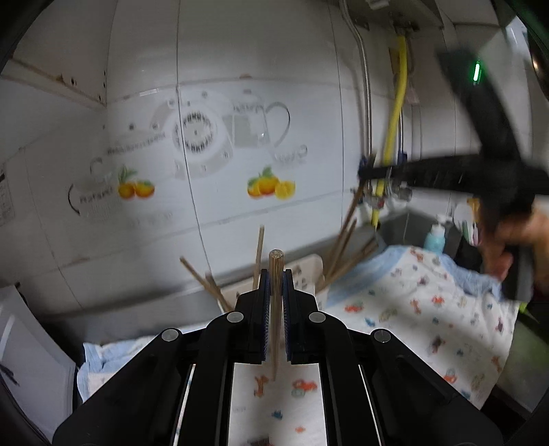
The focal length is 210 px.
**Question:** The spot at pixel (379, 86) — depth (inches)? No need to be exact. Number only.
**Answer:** 17

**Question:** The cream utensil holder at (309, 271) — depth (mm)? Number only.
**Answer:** 394

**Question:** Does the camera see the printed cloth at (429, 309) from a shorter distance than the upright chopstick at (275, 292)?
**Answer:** no

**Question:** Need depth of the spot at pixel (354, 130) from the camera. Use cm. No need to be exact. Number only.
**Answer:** 43

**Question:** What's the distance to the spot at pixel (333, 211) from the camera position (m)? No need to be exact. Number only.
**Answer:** 0.49

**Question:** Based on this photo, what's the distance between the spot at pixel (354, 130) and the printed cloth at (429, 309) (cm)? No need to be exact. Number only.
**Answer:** 46

